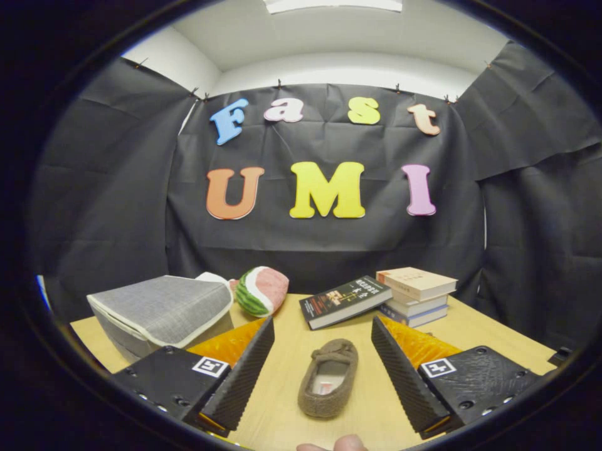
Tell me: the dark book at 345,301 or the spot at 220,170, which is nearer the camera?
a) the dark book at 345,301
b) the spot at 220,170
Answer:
a) the dark book at 345,301
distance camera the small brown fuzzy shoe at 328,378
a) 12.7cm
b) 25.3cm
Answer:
b) 25.3cm
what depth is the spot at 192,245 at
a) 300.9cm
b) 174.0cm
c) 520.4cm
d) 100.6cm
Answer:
d) 100.6cm
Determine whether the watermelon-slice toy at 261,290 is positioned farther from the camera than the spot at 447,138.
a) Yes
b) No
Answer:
b) No
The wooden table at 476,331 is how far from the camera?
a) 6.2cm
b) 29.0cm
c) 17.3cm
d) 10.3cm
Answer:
b) 29.0cm
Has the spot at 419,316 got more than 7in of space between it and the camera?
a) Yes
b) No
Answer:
a) Yes
